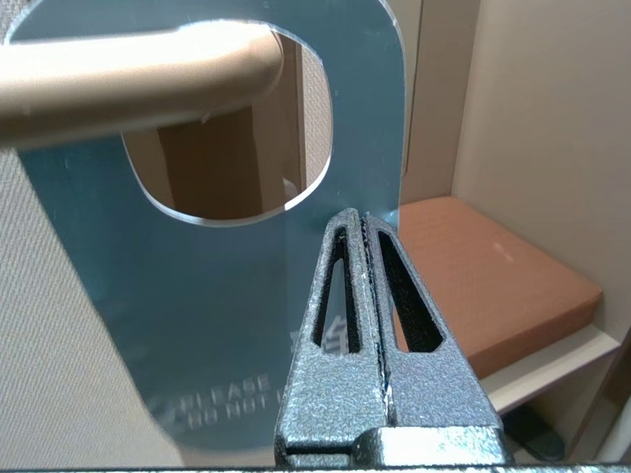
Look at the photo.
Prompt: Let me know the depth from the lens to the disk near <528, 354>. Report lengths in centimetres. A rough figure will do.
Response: not in the image

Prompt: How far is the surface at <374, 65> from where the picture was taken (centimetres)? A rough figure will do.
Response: 10 centimeters

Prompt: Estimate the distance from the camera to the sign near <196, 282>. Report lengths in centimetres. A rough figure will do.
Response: 12 centimeters

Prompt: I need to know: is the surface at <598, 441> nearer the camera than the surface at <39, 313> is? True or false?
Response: false

